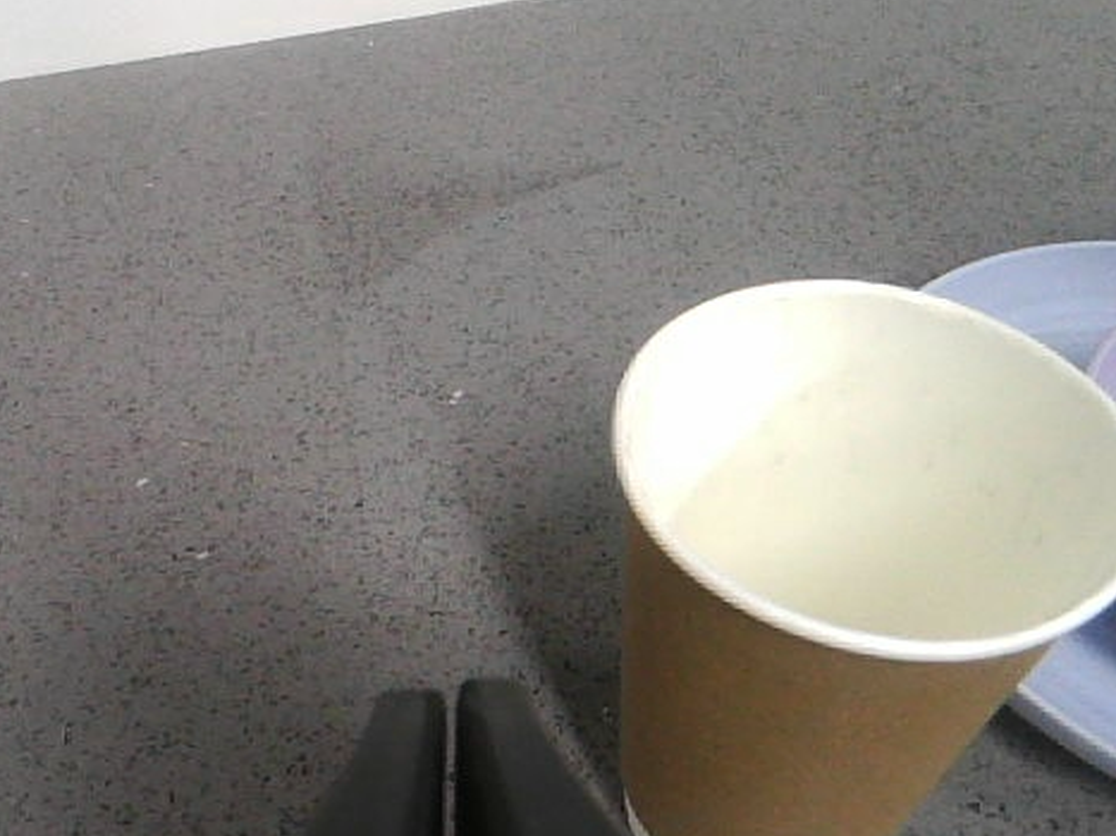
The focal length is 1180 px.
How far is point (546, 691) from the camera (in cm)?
31.4
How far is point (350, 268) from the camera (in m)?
0.430
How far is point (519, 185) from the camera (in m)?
0.465
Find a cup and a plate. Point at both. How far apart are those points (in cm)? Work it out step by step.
Cup: pixel (828, 662), depth ≈ 18.1 cm
Plate: pixel (1114, 717), depth ≈ 30.0 cm
Gap in the image plane ≈ 11.5 cm
Depth gap = 30.0 − 18.1 = 11.9 cm
Straight-line distance = √(gap in the image plane² + depth gap²) = √(11.5² + 11.9²) = 16.5 cm
